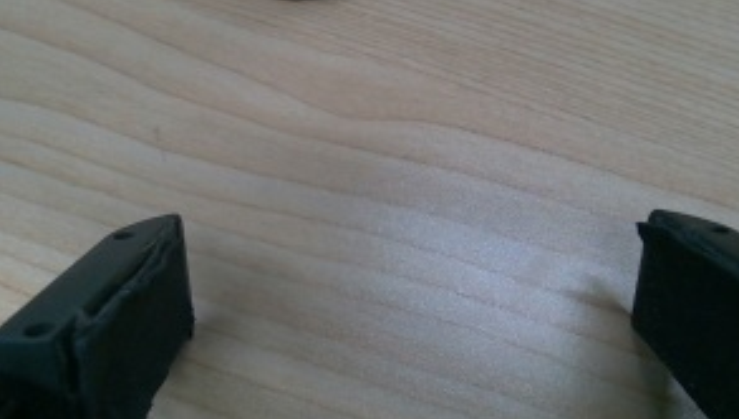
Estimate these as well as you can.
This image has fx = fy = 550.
[request] Let me know the depth of the spot at pixel x=301, y=402. I need it in mm. Answer in a sentence.
[reply] I'd say 95mm.
[request] Depth-wise, the spot at pixel x=278, y=294 or the spot at pixel x=611, y=1: which comes first? Tell me briefly.
[reply] The spot at pixel x=278, y=294, by the look of it.
[request] How far away does the spot at pixel x=535, y=155 sit from the point where this was shot (mm)? Tell me briefly.
[reply] Looks like 118mm.
[request] From this vantage point, how far off is the spot at pixel x=515, y=256 (mm)? Tell me briefly.
[reply] Looks like 107mm.
